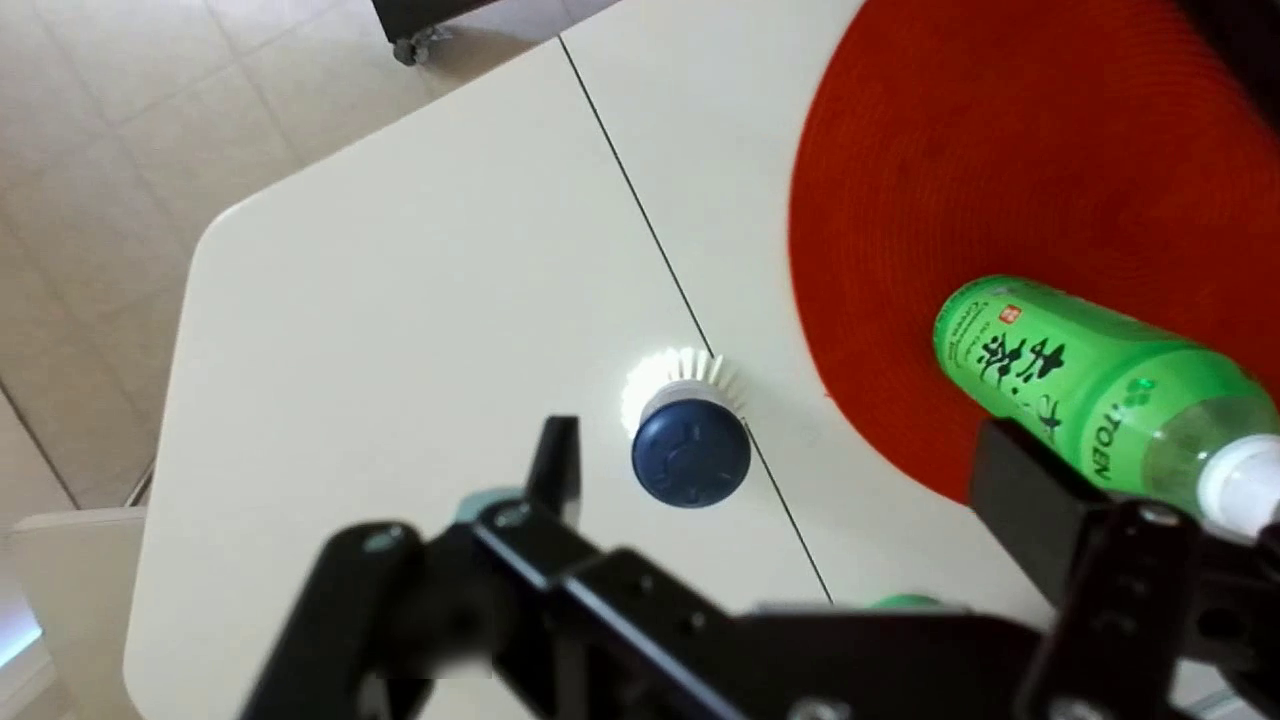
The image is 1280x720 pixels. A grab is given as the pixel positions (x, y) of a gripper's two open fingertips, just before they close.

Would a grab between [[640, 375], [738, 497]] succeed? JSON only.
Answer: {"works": true}

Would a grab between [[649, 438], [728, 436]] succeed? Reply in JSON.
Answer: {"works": false, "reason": "too_narrow"}

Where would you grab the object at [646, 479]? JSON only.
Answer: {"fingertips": [[612, 441], [766, 433]]}

